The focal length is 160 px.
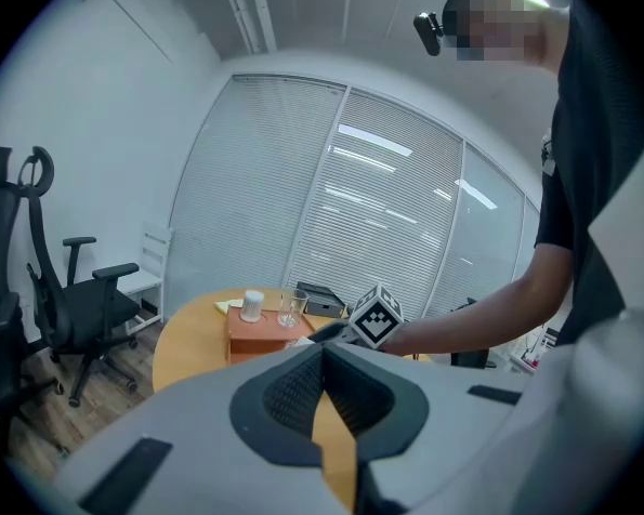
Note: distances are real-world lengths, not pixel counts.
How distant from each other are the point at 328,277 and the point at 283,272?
310 mm

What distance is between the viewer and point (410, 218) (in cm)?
107.2

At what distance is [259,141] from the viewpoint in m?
1.004

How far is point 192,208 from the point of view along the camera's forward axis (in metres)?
1.018

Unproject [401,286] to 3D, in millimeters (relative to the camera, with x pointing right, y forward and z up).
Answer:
(571, 1110, -207)

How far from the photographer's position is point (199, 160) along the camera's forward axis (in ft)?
3.246

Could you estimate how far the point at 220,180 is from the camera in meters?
1.014

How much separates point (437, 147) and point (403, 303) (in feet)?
4.266

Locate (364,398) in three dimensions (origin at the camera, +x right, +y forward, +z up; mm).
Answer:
(20, 62, -67)

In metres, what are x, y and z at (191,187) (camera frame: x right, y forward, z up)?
(-1.014, 1.004, 0.548)

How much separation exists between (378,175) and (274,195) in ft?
2.396

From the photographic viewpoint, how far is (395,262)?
1.094m

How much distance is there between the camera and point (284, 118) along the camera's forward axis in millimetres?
996

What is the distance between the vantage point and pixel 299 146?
1.021 meters

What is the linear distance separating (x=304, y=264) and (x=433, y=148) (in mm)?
1385

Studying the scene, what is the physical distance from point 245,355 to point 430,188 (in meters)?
1.453

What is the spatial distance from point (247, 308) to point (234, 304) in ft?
0.632

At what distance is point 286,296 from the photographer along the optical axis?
0.444 meters
